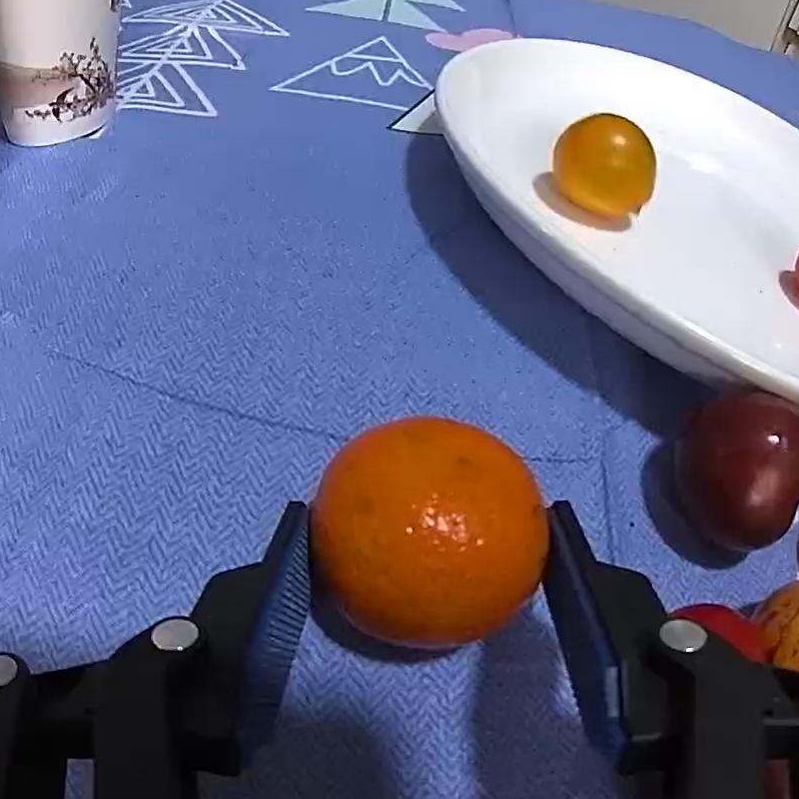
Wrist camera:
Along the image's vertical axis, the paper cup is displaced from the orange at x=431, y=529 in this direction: up.
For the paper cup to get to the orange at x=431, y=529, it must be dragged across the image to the right.
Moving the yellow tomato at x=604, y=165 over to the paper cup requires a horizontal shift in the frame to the left.
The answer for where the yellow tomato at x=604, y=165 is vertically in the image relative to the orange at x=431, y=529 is up.
